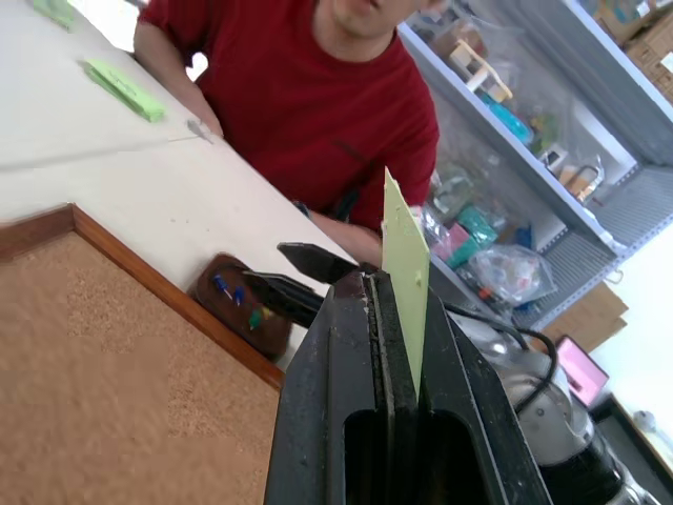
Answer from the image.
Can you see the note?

yep

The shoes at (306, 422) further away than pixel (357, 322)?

not in view

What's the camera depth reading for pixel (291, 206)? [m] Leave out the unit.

0.708

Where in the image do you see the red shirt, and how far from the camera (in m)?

(306, 95), 0.659 meters

